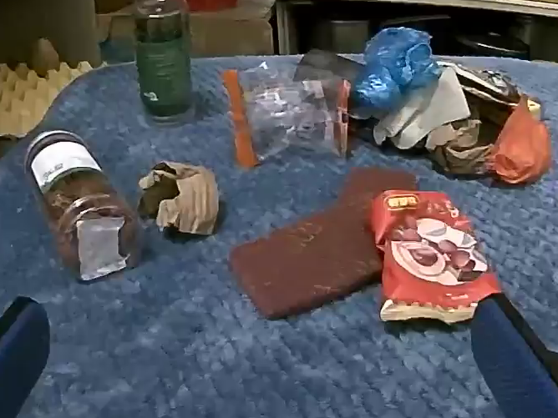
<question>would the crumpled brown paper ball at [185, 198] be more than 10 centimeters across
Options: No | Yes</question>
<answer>No</answer>
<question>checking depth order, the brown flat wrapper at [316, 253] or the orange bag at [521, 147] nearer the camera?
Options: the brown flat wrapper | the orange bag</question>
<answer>the brown flat wrapper</answer>
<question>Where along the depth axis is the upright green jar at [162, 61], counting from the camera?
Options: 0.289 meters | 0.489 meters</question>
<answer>0.489 meters</answer>
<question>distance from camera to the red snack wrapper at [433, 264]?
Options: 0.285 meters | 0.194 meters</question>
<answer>0.285 meters</answer>
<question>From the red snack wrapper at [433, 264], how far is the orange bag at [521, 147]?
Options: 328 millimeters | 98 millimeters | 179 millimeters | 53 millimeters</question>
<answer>179 millimeters</answer>
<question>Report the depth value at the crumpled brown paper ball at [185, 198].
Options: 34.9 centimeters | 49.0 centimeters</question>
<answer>34.9 centimeters</answer>
